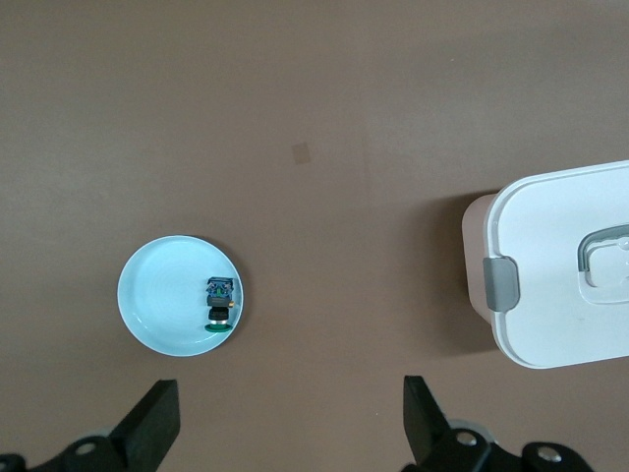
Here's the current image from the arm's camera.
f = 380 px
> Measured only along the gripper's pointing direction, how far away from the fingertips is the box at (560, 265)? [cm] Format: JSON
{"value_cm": 28.2}
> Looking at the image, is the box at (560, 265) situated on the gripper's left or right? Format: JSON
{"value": "right"}
